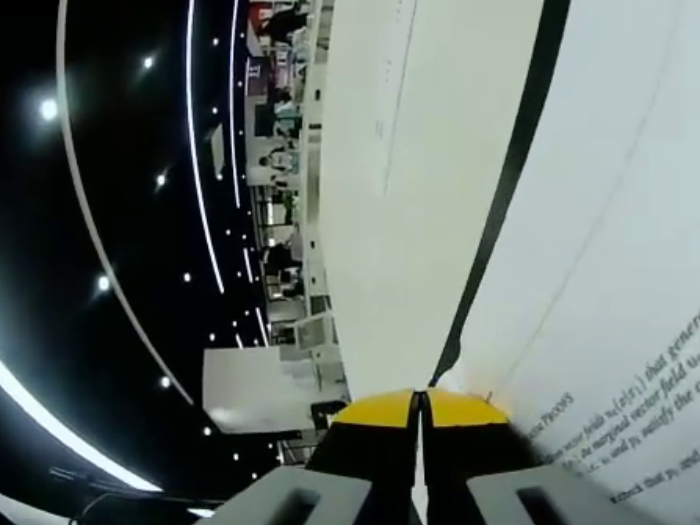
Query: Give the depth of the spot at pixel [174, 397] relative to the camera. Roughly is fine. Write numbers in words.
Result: Three hundred fifty-eight centimetres
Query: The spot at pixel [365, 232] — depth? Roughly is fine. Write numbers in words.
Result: Thirty centimetres
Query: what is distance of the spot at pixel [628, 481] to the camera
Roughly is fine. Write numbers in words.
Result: Four centimetres
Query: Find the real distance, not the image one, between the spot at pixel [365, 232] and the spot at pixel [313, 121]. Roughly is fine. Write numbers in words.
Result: Two hundred one centimetres
